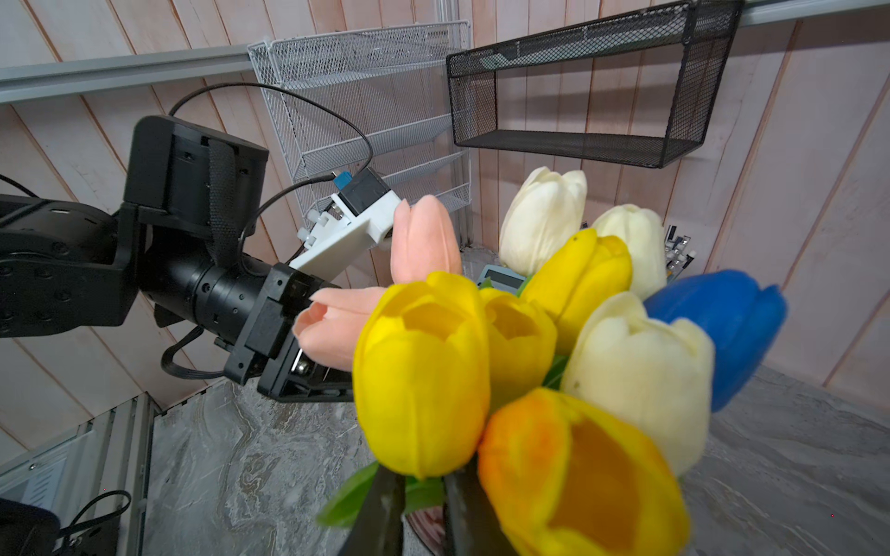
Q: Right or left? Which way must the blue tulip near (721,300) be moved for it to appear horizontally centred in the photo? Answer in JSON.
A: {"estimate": "left"}
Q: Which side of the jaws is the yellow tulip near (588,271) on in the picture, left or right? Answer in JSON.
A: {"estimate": "right"}
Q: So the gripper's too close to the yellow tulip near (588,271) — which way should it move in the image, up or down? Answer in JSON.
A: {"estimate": "down"}
